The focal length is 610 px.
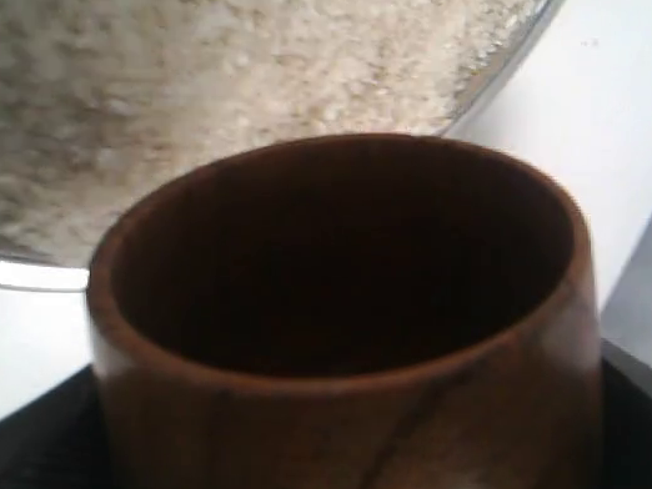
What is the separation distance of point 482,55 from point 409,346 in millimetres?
107

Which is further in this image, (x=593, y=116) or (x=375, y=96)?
(x=593, y=116)

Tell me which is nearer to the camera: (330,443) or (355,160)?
(330,443)

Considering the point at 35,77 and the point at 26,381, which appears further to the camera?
the point at 26,381

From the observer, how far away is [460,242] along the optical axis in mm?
114

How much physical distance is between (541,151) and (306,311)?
9.17 inches

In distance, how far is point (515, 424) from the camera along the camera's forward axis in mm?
68

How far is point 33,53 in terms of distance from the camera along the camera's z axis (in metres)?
0.110

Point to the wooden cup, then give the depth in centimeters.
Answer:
(364,453), 6.3 centimeters

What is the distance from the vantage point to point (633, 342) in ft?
2.226

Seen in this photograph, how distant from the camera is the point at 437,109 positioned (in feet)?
0.625

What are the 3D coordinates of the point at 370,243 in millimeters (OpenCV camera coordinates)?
(9, 0, 119)

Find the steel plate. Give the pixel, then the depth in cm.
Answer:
(523, 51), 19.7 cm

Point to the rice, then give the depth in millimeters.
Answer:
(200, 54), 131 millimeters

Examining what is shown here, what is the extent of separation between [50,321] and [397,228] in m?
0.125

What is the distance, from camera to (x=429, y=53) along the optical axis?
17.8 centimetres

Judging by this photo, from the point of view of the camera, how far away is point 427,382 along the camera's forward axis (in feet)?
0.205

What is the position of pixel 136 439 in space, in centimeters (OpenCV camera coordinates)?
(-2.2, 2.3, 7.4)

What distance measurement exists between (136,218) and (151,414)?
1.46 inches

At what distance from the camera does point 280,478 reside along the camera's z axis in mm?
65
